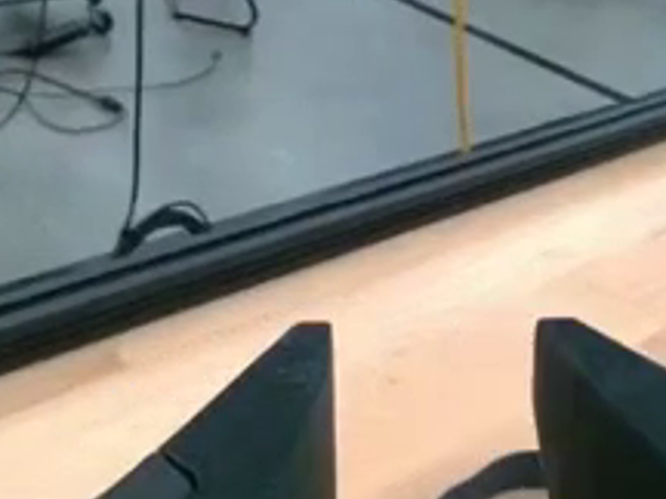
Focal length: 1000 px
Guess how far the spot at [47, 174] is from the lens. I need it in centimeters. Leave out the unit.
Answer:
205.6
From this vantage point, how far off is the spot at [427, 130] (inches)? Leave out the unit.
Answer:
95.4
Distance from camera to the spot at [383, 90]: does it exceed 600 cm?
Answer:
nope
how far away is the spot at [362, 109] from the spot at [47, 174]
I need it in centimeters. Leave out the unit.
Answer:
81.5
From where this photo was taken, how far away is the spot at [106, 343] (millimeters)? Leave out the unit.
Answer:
361
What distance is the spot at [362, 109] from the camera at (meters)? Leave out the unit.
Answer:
2.490
